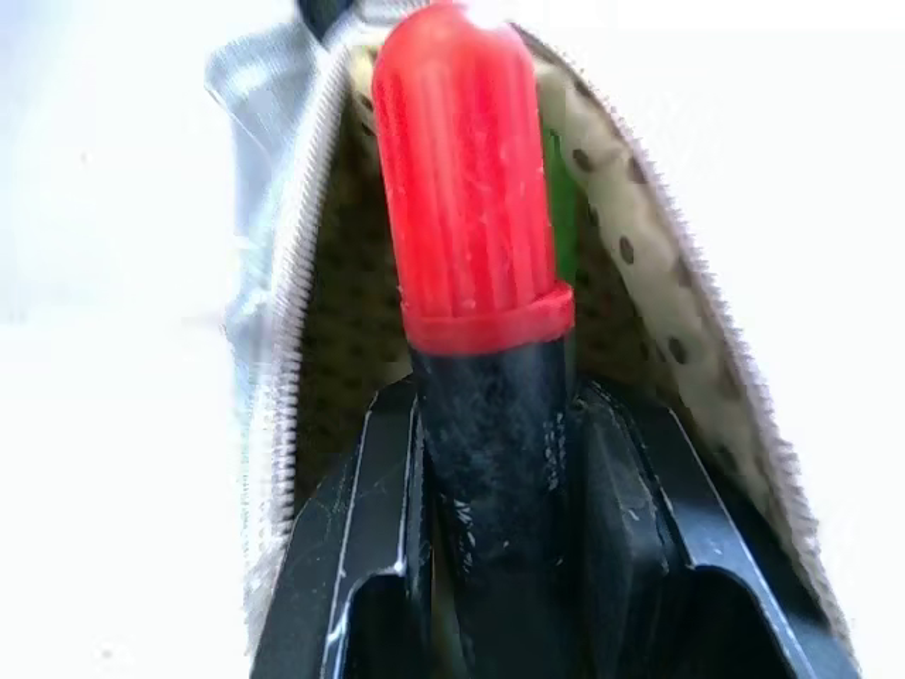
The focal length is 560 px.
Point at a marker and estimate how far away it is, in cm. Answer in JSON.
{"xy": [488, 311], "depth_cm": 6.6}
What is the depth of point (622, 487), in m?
0.063
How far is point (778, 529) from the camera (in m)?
0.060
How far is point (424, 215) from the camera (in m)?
0.066
